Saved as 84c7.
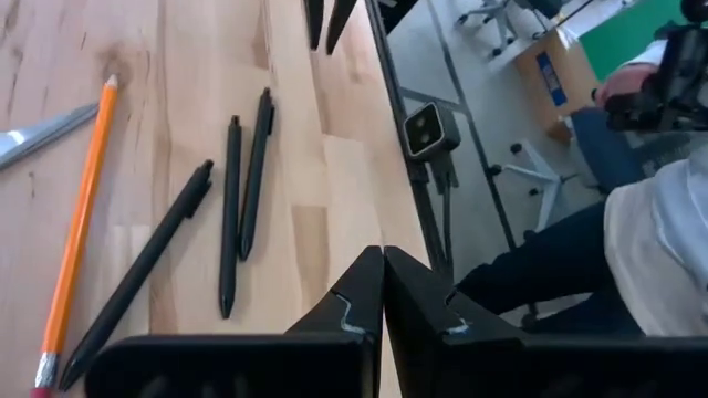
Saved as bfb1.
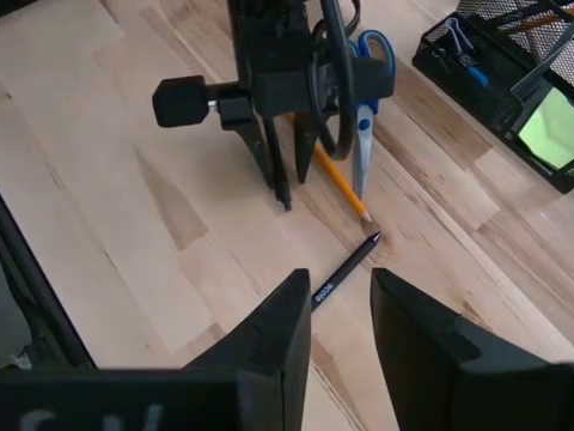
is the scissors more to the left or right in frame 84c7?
left
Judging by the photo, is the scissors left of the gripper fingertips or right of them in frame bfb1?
right
